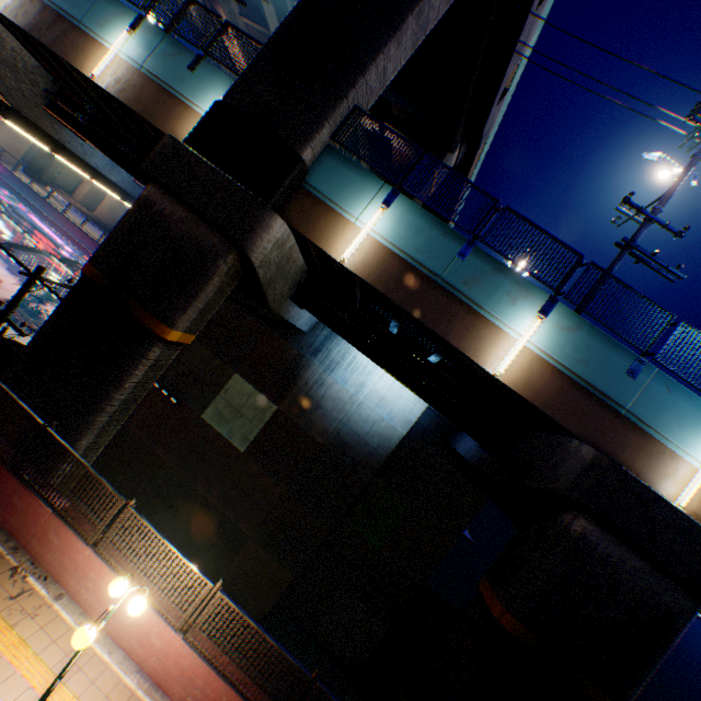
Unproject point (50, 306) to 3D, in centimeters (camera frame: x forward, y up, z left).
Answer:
(3266, 413, 2791)

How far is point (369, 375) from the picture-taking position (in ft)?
59.6

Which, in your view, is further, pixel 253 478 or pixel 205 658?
pixel 253 478

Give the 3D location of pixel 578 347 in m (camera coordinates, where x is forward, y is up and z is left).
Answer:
(8.88, 0.07, -5.78)

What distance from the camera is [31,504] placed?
24.5 ft

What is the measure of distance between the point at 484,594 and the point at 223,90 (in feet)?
51.2

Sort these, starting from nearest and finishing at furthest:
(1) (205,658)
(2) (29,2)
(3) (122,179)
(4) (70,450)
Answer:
1. (1) (205,658)
2. (4) (70,450)
3. (2) (29,2)
4. (3) (122,179)

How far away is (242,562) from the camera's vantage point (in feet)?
58.9

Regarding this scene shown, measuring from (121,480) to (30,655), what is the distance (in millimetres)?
14717

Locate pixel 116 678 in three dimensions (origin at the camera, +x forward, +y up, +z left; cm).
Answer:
(657, -615, 439)

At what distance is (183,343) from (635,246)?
1284 cm

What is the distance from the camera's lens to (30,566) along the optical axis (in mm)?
7191

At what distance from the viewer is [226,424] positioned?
734 inches

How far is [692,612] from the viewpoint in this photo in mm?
7555

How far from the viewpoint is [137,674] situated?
683cm

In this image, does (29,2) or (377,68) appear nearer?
(377,68)

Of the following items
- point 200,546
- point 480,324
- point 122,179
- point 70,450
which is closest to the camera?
point 70,450

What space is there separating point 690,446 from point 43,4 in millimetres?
22918

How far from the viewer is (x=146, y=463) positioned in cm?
1889

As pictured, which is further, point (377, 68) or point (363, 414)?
point (363, 414)

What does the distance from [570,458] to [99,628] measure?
979cm

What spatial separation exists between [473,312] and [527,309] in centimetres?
134

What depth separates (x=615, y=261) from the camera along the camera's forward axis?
956 cm
